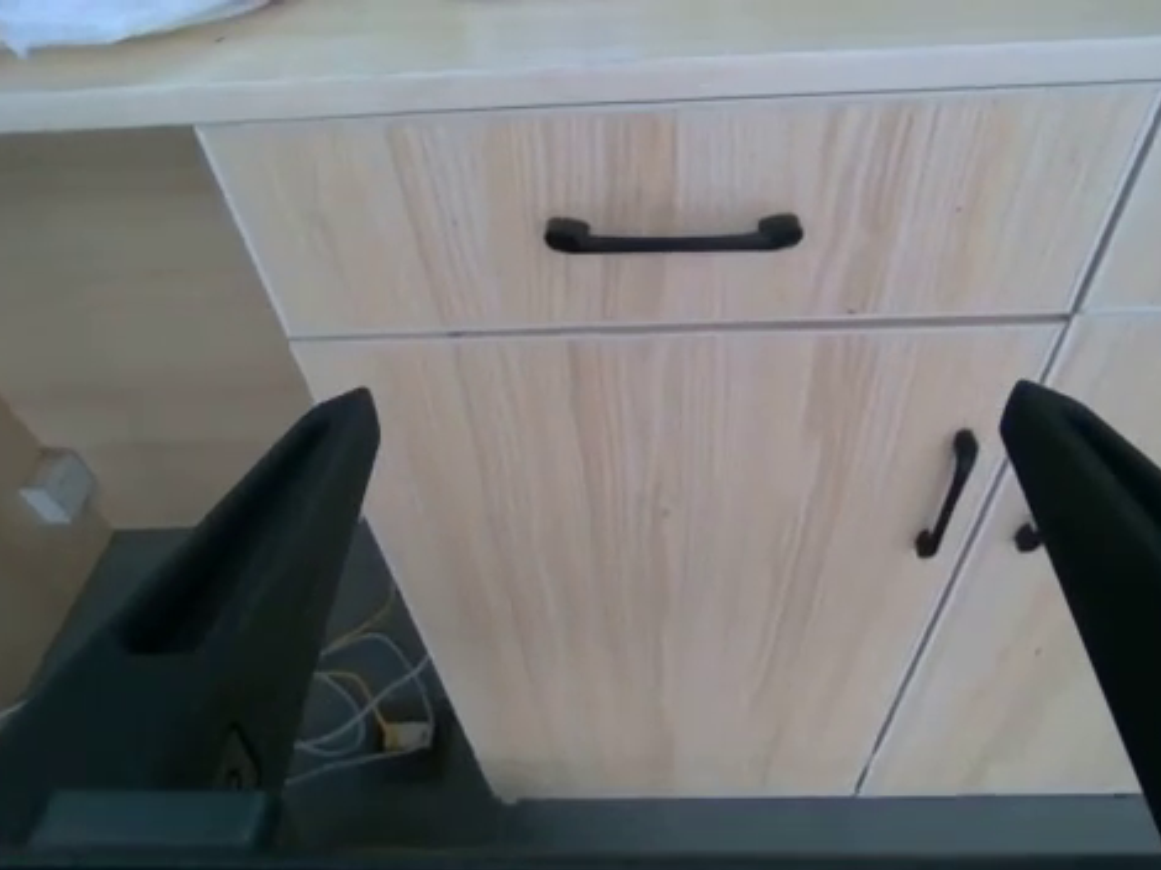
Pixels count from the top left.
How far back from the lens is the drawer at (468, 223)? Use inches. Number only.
16.6
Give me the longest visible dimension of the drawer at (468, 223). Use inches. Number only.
18.1
